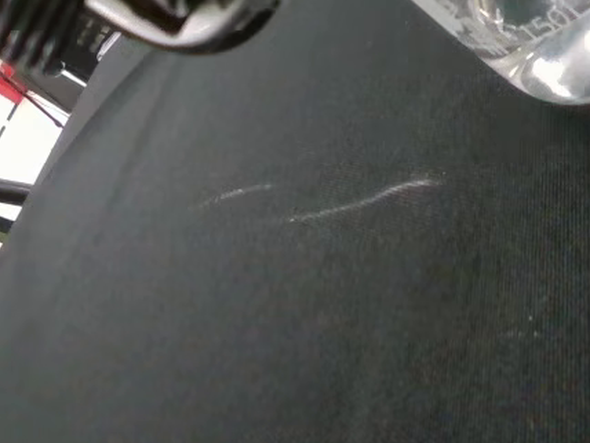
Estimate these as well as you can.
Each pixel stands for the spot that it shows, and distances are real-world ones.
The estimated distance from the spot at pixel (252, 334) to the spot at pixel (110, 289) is 138 mm.
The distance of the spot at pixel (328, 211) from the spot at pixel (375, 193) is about 18 mm.
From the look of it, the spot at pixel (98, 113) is 588 mm from the camera.
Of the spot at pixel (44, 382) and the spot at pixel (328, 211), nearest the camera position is the spot at pixel (328, 211).
